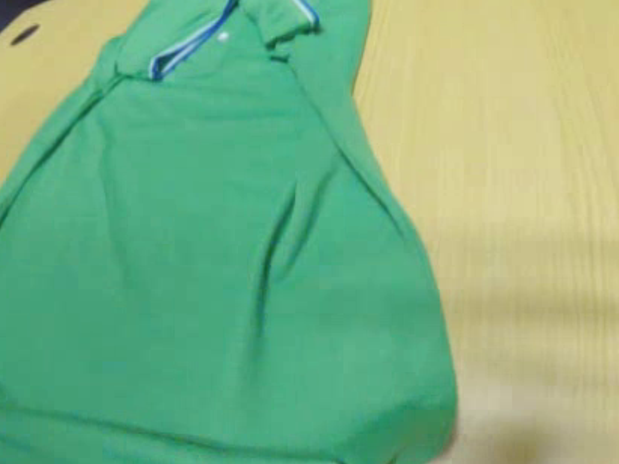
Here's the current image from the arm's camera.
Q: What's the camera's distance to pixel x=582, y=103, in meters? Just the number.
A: 0.241
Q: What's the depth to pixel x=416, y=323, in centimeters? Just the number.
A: 19.2
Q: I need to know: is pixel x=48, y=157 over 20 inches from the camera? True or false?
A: false
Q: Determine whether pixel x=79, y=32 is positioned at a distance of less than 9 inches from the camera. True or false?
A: false
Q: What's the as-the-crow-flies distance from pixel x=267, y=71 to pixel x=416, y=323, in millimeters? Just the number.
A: 222
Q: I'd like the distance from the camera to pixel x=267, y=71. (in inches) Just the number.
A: 12.5
